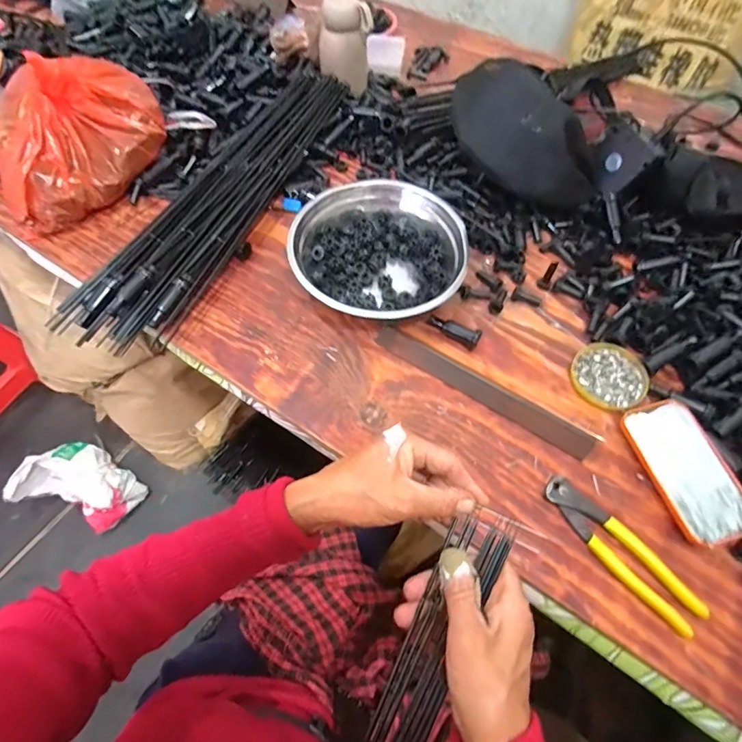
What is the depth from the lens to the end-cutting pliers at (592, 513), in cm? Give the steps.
Edge pixels: (551, 478), (705, 620)
Physical size across the view: about 20.2 cm
Size in the image = sqrt((705 - 551)^2 + (620 - 478)^2) = 209 px
Focal length: about 440 px
Distance from the camera = focal length * physical size / size in the image = 440 * 20.2 / 209 = 42.5 cm
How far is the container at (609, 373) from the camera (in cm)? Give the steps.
Edge pixels: (569, 377), (649, 377)
Physical size across the view: about 9.5 cm
Size in the image = 649 - 569 = 80 px
Distance from the camera = focal length * physical size / size in the image = 440 * 9.5 / 80 = 52.2 cm
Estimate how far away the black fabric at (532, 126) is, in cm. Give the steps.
Edge pixels: (463, 76), (586, 203)
Physical size across the view: about 24.0 cm
Size in the image = sqrt((586 - 463)^2 + (203 - 76)^2) = 177 px
Distance from the camera = focal length * physical size / size in the image = 440 * 24.0 / 177 = 59.7 cm
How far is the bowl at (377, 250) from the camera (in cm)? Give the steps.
Edge pixels: (286, 250), (469, 250)
Physical size across the view: about 23.3 cm
Size in the image = 469 - 286 = 183 px
Distance from the camera = focal length * physical size / size in the image = 440 * 23.3 / 183 = 56.0 cm
